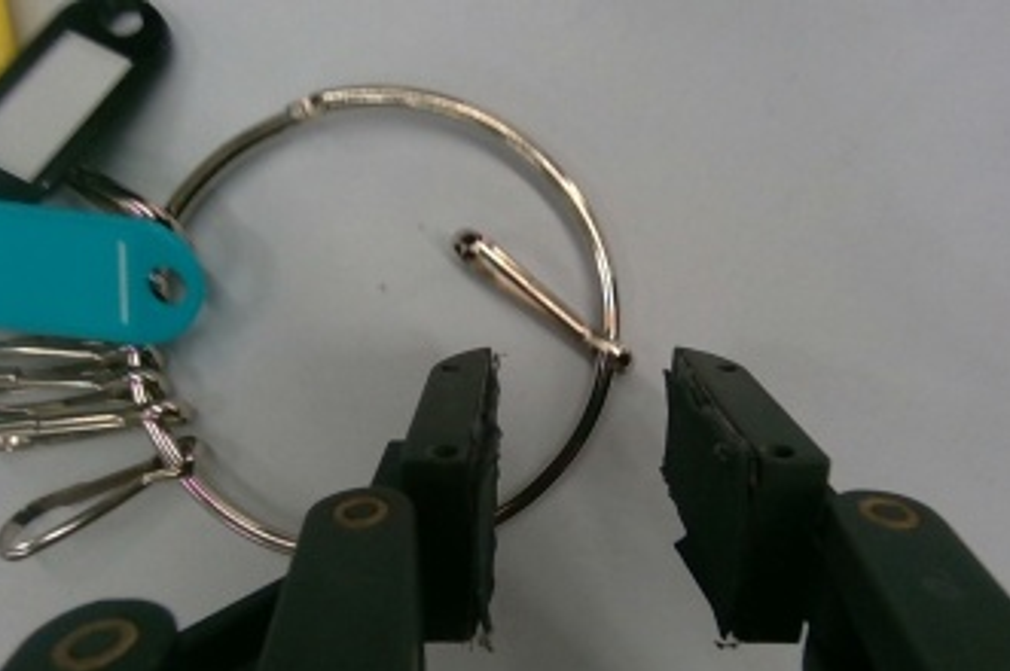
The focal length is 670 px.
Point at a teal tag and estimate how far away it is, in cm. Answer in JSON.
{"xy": [35, 269], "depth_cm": 11.0}
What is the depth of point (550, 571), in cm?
12.7
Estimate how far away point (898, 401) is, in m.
0.127
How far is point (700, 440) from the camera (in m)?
0.085
